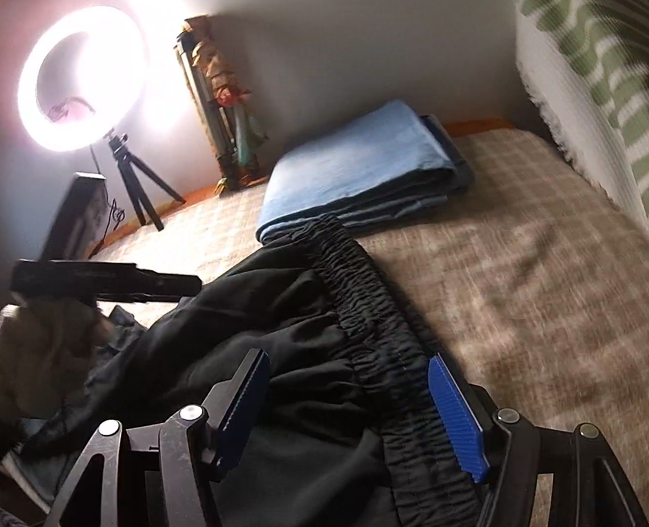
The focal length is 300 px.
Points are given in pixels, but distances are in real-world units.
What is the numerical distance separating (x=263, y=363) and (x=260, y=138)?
516mm

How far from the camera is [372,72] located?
0.503 meters

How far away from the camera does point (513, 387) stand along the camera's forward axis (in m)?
0.189

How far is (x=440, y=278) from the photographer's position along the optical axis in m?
0.285

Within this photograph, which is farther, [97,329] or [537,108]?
[537,108]

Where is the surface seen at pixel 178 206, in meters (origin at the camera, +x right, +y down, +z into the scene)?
(-0.308, -0.120, 0.577)

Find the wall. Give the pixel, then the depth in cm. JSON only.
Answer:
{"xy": [343, 23], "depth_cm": 43.0}

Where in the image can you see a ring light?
(82, 80)

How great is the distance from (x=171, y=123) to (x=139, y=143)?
87 millimetres

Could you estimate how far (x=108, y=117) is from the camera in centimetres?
42.2

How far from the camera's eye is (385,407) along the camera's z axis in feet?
0.595

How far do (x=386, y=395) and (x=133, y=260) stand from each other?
1.667 feet

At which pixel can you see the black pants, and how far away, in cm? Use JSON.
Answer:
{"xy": [294, 327], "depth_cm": 23.9}

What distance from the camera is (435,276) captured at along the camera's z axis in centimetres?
28.8

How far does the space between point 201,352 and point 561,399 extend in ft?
1.023

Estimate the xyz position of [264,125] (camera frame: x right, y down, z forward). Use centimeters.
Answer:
(-12.3, -27.8, 56.0)

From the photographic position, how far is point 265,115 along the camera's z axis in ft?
1.795

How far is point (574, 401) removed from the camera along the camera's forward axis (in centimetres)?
15.9

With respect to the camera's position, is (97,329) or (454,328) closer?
(97,329)

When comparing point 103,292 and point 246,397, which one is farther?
point 103,292
